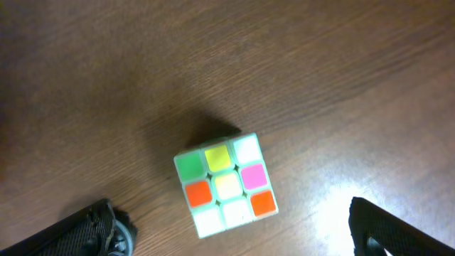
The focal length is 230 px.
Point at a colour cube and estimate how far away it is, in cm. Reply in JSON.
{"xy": [222, 170], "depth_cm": 15.0}
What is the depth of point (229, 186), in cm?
15.0
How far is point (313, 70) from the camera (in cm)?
21.3
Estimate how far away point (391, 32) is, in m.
0.219
